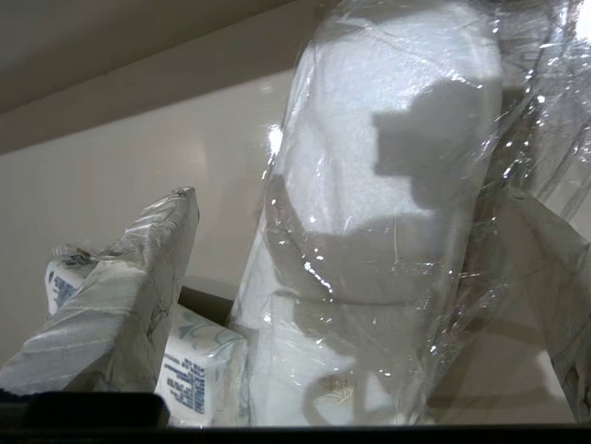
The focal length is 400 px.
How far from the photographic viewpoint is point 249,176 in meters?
0.224

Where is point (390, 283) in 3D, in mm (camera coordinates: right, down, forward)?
(41, 26, 167)

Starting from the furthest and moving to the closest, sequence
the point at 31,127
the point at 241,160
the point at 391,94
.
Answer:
the point at 31,127
the point at 241,160
the point at 391,94

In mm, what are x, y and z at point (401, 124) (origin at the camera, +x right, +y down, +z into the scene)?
(41, -38, 152)

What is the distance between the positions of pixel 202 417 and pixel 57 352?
166mm

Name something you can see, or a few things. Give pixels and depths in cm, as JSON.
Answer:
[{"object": "wrapped slipper", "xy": [374, 204], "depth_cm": 16.2}]

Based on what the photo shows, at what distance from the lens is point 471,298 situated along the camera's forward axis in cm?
16.4

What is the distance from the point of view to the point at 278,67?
0.644ft

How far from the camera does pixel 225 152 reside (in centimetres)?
22.6

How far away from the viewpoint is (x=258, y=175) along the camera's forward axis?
0.220 metres

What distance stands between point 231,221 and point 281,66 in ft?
0.305

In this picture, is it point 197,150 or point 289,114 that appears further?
point 197,150

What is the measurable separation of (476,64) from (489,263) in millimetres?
77

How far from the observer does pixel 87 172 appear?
0.961 feet

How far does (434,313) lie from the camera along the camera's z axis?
162 mm

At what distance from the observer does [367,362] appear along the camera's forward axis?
0.180 meters

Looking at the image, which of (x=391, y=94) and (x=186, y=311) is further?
(x=186, y=311)
